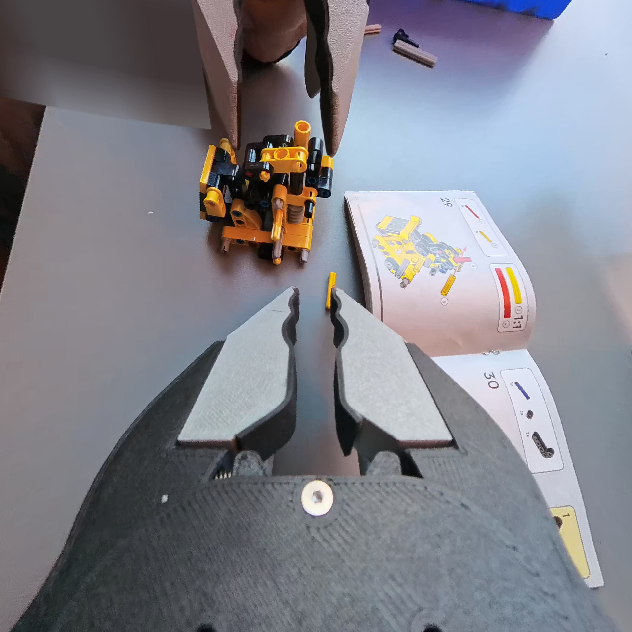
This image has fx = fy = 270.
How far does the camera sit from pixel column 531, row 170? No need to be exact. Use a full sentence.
The distance between the camera and pixel column 531, row 170 comes out to 8 inches.
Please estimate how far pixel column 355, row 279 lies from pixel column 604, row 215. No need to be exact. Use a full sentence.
The straight-line distance between pixel column 355, row 279 and pixel column 604, row 215 is 8 inches.
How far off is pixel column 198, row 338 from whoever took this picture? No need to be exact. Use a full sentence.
The camera sees pixel column 198, row 338 at a depth of 6 inches.
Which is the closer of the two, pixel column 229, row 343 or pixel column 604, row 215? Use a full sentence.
Comparing how far pixel column 229, row 343 and pixel column 604, row 215 are from the camera, the nearer is pixel column 229, row 343.
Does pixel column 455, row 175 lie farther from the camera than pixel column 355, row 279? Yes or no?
Yes.
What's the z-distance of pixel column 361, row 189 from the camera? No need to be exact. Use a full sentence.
From where the picture was taken, pixel column 361, row 189 is about 7 inches away.
